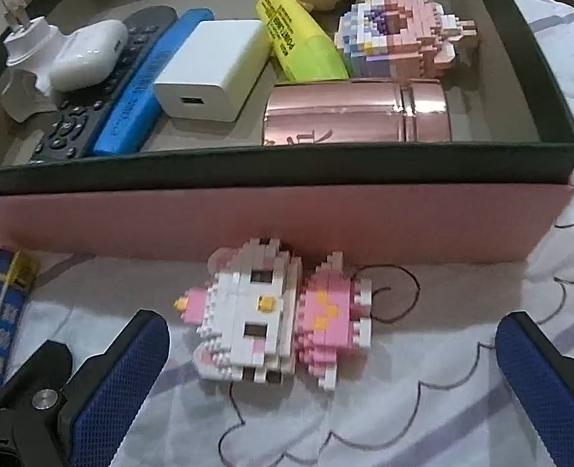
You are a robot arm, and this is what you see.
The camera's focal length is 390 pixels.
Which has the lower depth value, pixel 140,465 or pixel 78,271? pixel 140,465
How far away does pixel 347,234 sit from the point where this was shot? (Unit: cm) 11.2 centimetres
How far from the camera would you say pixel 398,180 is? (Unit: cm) 8.8 centimetres
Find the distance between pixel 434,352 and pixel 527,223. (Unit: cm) 4.8 centimetres
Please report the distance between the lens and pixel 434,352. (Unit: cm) 11.1 centimetres
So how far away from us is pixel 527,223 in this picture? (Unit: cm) 9.7 centimetres
